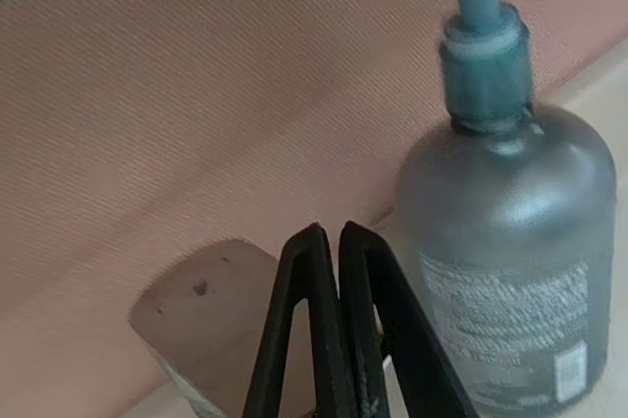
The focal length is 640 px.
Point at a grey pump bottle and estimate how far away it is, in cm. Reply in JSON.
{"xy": [508, 171], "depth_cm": 20.4}
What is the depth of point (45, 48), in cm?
19.5
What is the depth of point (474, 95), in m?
0.193
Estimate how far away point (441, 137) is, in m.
0.218
